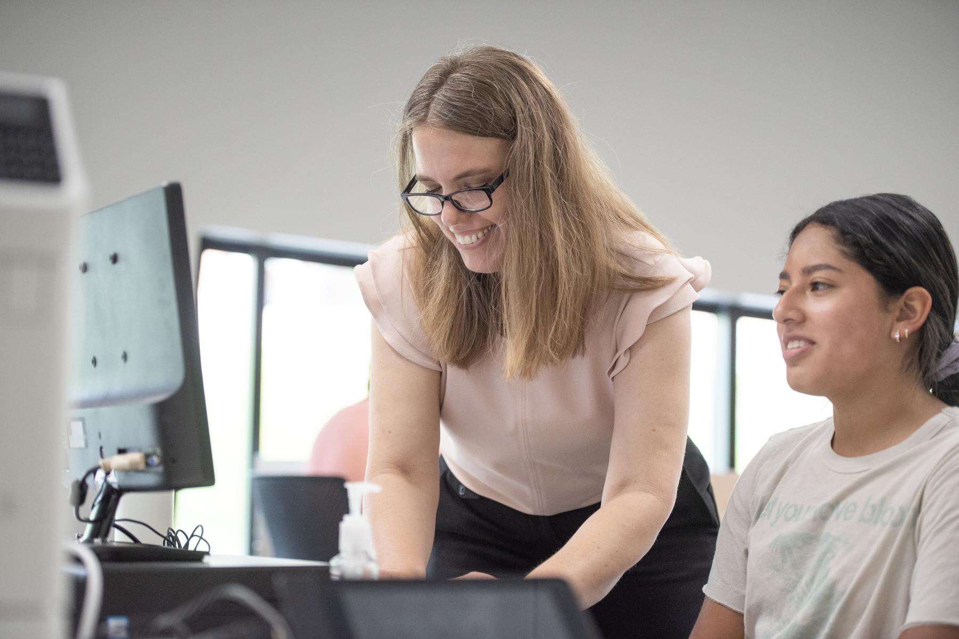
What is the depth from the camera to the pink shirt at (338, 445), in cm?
325.0
